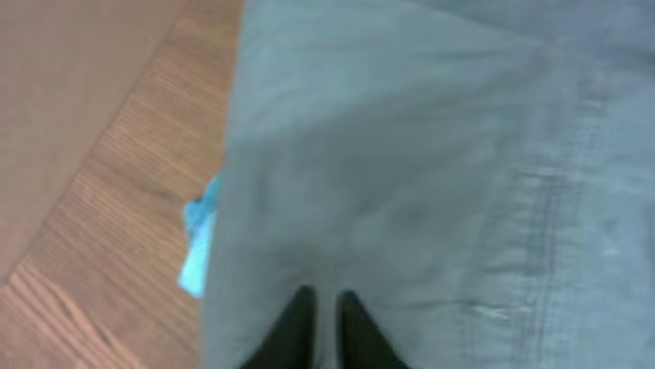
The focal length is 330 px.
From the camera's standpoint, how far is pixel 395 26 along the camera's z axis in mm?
245

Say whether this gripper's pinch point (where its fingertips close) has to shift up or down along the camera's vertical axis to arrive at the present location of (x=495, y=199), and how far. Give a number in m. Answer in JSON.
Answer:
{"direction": "up", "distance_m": 0.025}

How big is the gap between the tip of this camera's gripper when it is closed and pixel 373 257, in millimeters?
124

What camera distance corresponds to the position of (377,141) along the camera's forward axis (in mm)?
228

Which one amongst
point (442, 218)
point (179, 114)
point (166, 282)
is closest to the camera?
point (442, 218)

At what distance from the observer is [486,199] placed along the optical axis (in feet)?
0.686

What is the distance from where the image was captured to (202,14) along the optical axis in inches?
12.49

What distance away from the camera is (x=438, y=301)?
20.1cm

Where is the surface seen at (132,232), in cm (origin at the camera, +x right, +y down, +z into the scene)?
(-17.3, 4.1, 29.0)

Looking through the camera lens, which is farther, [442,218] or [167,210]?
[167,210]

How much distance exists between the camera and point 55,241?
30.6 centimetres

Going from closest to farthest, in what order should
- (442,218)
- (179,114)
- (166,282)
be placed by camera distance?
(442,218) < (166,282) < (179,114)

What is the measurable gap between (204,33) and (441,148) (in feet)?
0.804

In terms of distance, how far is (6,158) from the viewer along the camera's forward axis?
33.4 centimetres

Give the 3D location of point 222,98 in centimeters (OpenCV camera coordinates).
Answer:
(-9.5, -7.6, 29.4)

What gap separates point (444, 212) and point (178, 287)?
0.705 ft

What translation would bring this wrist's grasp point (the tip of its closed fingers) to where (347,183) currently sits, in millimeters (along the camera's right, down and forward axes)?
(13, -35, 133)

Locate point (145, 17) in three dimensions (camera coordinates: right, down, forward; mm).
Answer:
(-185, -169, 332)

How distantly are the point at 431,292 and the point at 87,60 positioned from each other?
0.390 metres

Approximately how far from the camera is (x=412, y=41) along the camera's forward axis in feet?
0.787

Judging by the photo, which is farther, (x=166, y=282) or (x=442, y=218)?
(x=166, y=282)

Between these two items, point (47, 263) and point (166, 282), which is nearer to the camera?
point (166, 282)

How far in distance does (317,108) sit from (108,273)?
23.1 cm

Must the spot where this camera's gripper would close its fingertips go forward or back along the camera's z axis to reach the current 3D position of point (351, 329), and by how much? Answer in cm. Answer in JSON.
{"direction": "back", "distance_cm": 2.2}

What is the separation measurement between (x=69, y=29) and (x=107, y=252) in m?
0.249

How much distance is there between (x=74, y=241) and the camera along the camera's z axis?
0.302 meters
